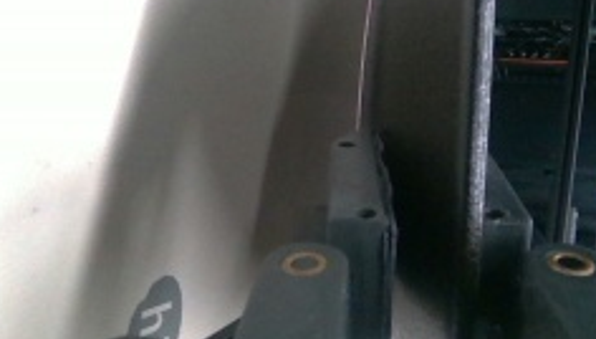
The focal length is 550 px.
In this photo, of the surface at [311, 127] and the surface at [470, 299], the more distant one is the surface at [311, 127].
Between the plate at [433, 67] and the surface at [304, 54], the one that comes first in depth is the plate at [433, 67].
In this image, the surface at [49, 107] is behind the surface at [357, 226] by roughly 0.9 in.
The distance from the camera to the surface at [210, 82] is 5.2 in.
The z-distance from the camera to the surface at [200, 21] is 5.4 in.
